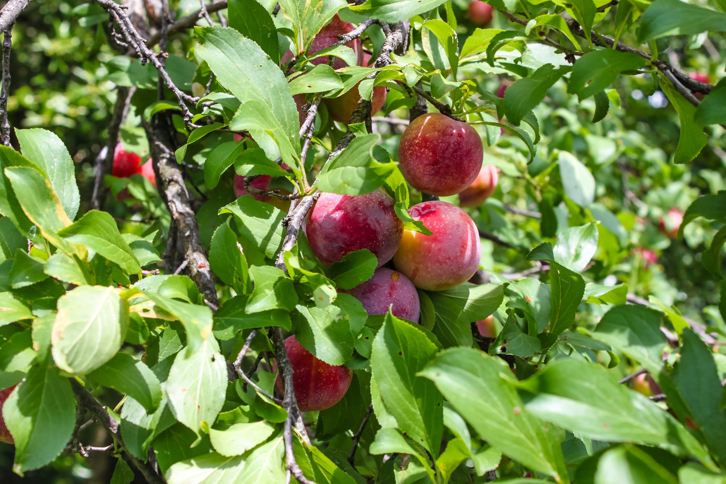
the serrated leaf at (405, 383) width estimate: 29 mm.
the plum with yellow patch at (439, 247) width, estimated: 45 mm.
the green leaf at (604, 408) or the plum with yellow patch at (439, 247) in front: The green leaf.
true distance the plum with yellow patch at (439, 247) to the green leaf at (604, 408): 145 mm.
